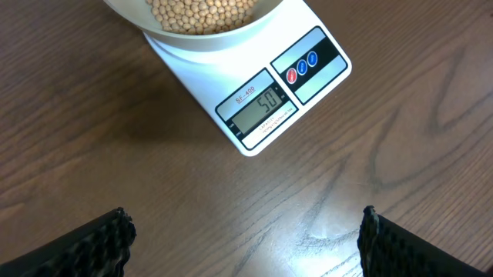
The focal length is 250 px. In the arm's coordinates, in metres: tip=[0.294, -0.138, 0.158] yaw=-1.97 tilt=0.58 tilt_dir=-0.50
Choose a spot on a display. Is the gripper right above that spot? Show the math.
Display: pixel (264, 104)
Spot straight below the gripper: (237, 190)
Error right in the image ~ 0.026 m
Error up in the image ~ 0.087 m
Image right, in the arm's axes = (cos(yaw), sin(yaw)) = (cos(-1.97), sin(-1.97)) = (-0.389, -0.921)
Image up, in the arm's axes = (-sin(yaw), cos(yaw)) = (0.921, -0.389)
Move = error right * image right + error up * image up = 0.026 * (-0.389, -0.921) + 0.087 * (0.921, -0.389) = (0.070, -0.058) m
New position = tip + move = (0.294, -0.138) + (0.070, -0.058) = (0.364, -0.196) m
Distance to move = sqrt(0.070**2 + (-0.058)**2) = 0.091 m
Lined up (within 0.02 m)? 0.091 >= 0.02, so no
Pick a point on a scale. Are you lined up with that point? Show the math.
Scale: pixel (257, 83)
Spot straight below the gripper: (237, 190)
Error right in the image ~ 0.019 m
Error up in the image ~ 0.108 m
Image right, in the arm's axes = (cos(yaw), sin(yaw)) = (cos(-1.97), sin(-1.97)) = (-0.389, -0.921)
Image up, in the arm's axes = (-sin(yaw), cos(yaw)) = (0.921, -0.389)
Move = error right * image right + error up * image up = 0.019 * (-0.389, -0.921) + 0.108 * (0.921, -0.389) = (0.092, -0.060) m
New position = tip + move = (0.294, -0.138) + (0.092, -0.060) = (0.386, -0.198) m
Distance to move = sqrt(0.092**2 + (-0.060)**2) = 0.110 m
Lined up (within 0.02 m)? 0.110 >= 0.02, so no
